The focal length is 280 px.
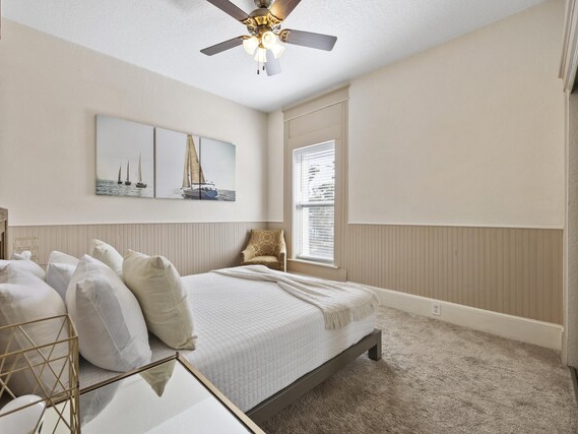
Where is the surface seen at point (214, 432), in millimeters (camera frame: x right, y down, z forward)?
(-210, 605, 778)

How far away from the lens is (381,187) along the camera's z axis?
343 cm

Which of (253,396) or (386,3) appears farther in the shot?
(386,3)

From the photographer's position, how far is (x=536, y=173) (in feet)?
7.92

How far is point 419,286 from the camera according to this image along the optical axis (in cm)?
309

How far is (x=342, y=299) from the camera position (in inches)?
74.6

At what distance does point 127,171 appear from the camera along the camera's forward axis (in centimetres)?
319

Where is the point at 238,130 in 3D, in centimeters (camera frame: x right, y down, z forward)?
(-81, -137, 439)

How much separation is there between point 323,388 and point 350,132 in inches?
119

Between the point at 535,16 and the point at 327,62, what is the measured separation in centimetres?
184

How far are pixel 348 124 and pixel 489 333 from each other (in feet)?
9.04

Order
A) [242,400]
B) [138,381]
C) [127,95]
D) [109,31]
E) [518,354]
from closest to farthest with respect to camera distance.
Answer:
[138,381] → [242,400] → [518,354] → [109,31] → [127,95]

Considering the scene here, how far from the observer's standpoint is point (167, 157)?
3.51 meters

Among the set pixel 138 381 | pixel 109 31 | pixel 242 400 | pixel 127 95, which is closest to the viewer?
pixel 138 381

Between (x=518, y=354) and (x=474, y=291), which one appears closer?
(x=518, y=354)

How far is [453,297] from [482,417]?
1.46 m

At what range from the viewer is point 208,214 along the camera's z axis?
4.03 metres

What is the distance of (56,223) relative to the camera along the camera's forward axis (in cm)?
275

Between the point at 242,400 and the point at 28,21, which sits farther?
the point at 28,21

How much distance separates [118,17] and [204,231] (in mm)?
2521

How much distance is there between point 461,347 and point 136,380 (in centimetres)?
240

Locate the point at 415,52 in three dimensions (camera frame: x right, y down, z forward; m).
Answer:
(1.39, -1.81, 3.11)

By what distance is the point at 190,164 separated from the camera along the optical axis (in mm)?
3757
